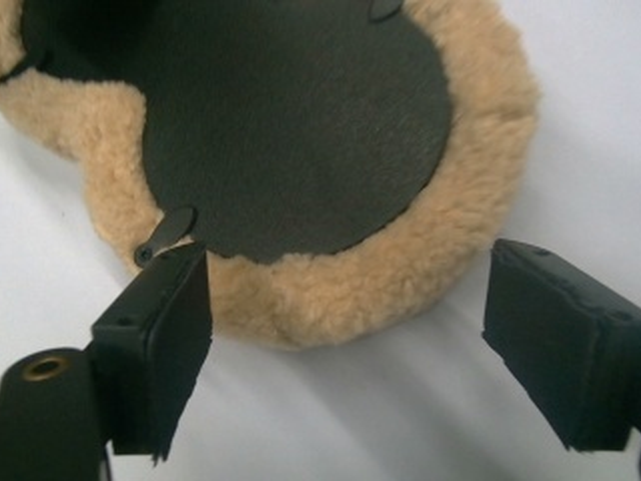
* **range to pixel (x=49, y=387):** 5.8 cm
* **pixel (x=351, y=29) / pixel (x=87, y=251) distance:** 11.6 cm
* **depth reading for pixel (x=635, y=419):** 6.5 cm
